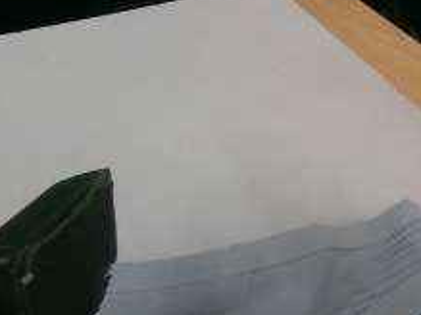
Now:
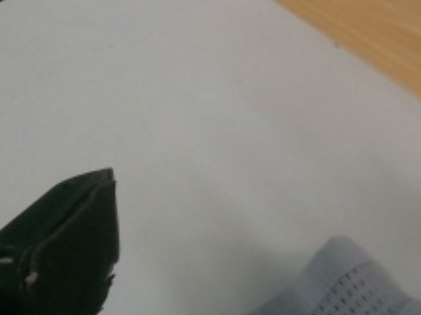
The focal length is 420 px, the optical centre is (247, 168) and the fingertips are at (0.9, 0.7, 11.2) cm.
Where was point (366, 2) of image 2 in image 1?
[419, 69]
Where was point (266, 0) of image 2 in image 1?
[346, 50]
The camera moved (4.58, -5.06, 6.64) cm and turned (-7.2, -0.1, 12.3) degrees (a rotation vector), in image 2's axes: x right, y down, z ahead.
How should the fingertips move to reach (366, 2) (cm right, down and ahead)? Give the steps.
Same point in image 1: (419, 69)
Lens distortion: small
Corrected for the turn = (419, 69) rotated by (7.2, 0.1, -12.3) degrees = (396, -25)
Parallax in x = 396 − 366 = 30 px
Pixels from centre = 396 − 247 = 149 px
Depth = (focal length × move right − pixels from centre × move ahead) ÷ parallax = (420 × 4.58 − 149 × 6.64) ÷ 30 = (1923.6 − 989.36) ÷ 30 = 934.24 ÷ 30 = 31.1 cm
Right of the camera = (x − centre x) × depth ÷ focal length = (366 − 247) × 31.1 ÷ 420 = 8.8 cm
Down from the camera = (y − centre y) × depth ÷ focal length = (2 − 168) × 31.1 ÷ 420 = -12.3 cm
Offset = (right, down, depth) − fingertips = (8.8, -12.3, 31.1) − (0.9, 0.7, 11.2) = (7.9, -13.0, 19.9) cm
Would closing now pinch that exact spot? no
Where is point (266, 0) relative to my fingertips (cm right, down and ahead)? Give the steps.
Same point in image 1: (346, 50)
Lens distortion: small
Corrected for the turn = (346, 50) rotated by (7.2, 0.1, -12.3) degrees = (317, -29)
Parallax in x = 317 − 266 = 51 px
Pixels from centre = 317 − 247 = 70 px
Depth = (focal length × move right − pixels from centre × move ahead) ÷ parallax = (420 × 4.58 − 70 × 6.64) ÷ 51 = (1923.6 − 464.8) ÷ 51 = 1458.8 ÷ 51 = 28.6 cm
Right of the camera = (x − centre x) × depth ÷ focal length = (266 − 247) × 28.6 ÷ 420 = 1.3 cm
Down from the camera = (y − centre y) × depth ÷ focal length = (0 − 168) × 28.6 ÷ 420 = -11.4 cm
Offset = (right, down, depth) − fingertips = (1.3, -11.4, 28.6) − (0.9, 0.7, 11.2) = (0.4, -12.1, 17.4) cm
Would closing now pinch that exact spot? no
